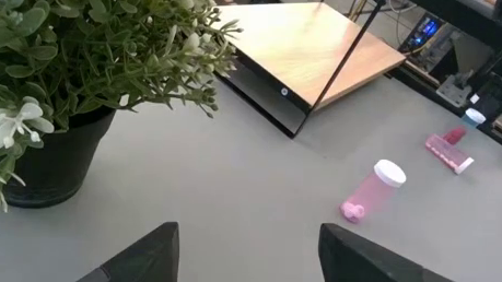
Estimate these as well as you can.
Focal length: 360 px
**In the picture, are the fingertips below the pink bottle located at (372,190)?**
Yes.

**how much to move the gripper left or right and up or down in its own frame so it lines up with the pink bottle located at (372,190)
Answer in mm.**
Shift 123 millimeters right and 62 millimeters down.

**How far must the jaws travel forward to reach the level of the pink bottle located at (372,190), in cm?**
18.9 centimeters or so.

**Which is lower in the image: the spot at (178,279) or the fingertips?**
In the image, the spot at (178,279) appears lower than the fingertips.

